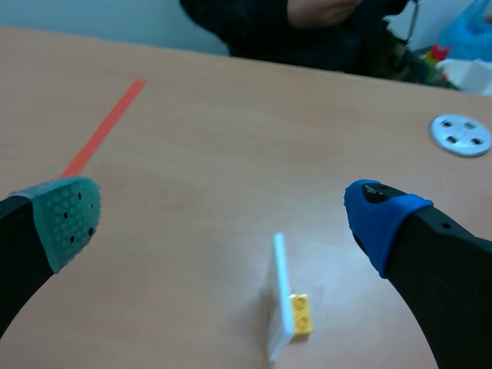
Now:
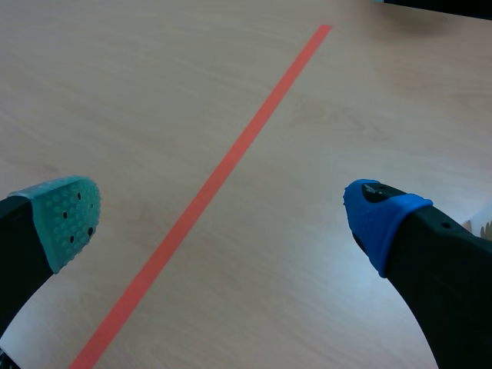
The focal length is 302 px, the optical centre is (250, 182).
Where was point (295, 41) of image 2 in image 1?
[104, 102]
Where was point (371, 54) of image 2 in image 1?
[183, 108]
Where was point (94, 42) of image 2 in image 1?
out of view
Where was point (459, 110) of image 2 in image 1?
[264, 160]
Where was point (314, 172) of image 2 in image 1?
[106, 259]
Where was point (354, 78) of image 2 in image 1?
[162, 138]
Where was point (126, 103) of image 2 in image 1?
out of view
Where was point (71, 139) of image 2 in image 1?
out of view
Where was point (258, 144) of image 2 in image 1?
hidden
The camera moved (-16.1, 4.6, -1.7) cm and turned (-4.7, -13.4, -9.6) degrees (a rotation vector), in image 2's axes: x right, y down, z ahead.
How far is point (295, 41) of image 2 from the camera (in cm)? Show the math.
Same point in image 1: (104, 102)
Lens distortion: small
With the camera's turn undone = (104, 102) rotated by (4.7, 13.4, 9.6) degrees = (197, 65)
Parallax in x = 197 − 295 = -98 px
Pixels from centre = 197 − 250 = -53 px
Depth = (focal length × move right − pixels from centre × move ahead) ÷ parallax = (302 × (-16.1) − (-53) × (-1.7)) ÷ (-98) = (-4862.2 − 90.1) ÷ (-98) = -4952.3 ÷ (-98) = 50.5 cm
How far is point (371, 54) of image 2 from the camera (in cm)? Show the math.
Same point in image 1: (183, 108)
Lens distortion: small
With the camera's turn undone = (183, 108) rotated by (4.7, 13.4, 9.6) degrees = (269, 78)
Parallax in x = 269 − 371 = -102 px
Pixels from centre = 269 − 250 = 19 px
Depth = (focal length × move right − pixels from centre × move ahead) ÷ parallax = (302 × (-16.1) − 19 × (-1.7)) ÷ (-102) = (-4862.2 − (-32.3)) ÷ (-102) = -4829.9 ÷ (-102) = 47.4 cm
